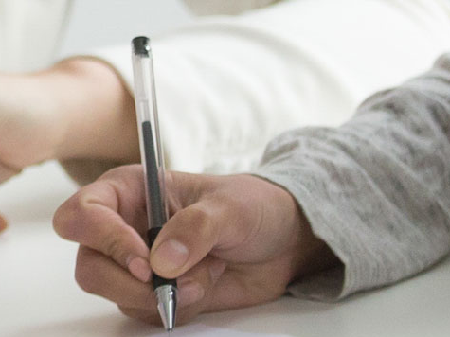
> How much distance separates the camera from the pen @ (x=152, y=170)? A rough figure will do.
68 centimetres.
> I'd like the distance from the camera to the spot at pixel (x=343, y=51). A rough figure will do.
99 centimetres.
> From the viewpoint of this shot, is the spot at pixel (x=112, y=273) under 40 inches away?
Yes.
